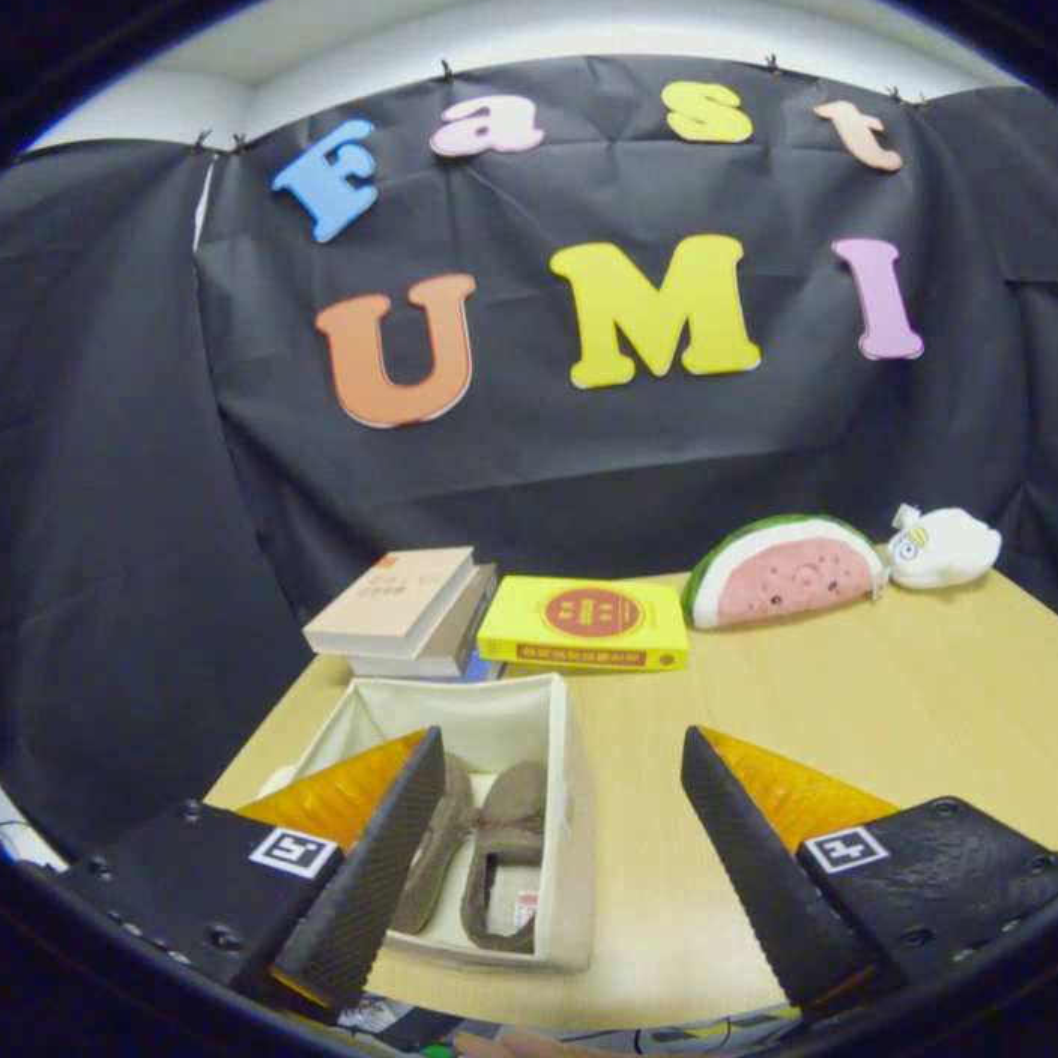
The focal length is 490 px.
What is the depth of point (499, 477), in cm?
91.9
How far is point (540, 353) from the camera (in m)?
0.855
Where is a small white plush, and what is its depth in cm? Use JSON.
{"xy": [943, 546], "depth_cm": 59.1}
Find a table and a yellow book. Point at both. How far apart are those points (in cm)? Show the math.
Table: pixel (896, 699), depth ~ 43.8 cm
Yellow book: pixel (586, 624), depth ~ 61.8 cm
Difference across the image ~ 37.0 cm
Depth difference = 61.8 - 43.8 = 18.0 cm
Straight-line distance = sqrt(difference across the image**2 + depth difference**2) = sqrt(37.0**2 + 18.0**2) = 41.1 cm
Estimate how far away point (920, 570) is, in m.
0.613
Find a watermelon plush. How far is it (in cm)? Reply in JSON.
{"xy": [786, 573], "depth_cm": 61.9}
